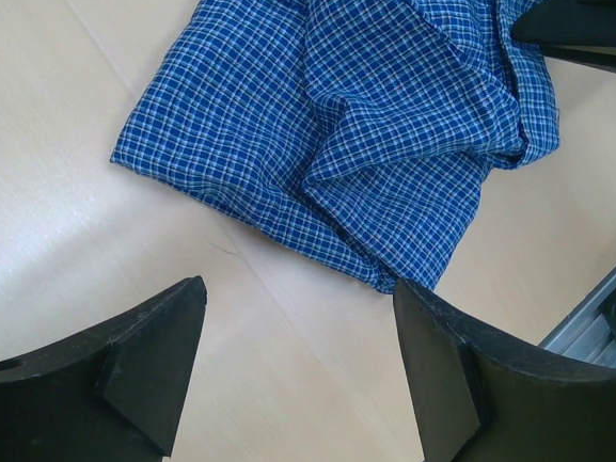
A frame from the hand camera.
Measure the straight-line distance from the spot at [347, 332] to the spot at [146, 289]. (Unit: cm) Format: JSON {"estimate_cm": 13.0}
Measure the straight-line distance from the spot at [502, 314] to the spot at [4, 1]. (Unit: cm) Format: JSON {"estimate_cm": 37.3}
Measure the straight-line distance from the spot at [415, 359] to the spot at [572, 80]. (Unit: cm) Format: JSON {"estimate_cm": 33.8}
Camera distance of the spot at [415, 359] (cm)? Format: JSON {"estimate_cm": 12.1}
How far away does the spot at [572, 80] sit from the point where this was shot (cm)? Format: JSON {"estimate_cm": 34.7}
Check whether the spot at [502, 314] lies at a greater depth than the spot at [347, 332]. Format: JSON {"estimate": true}
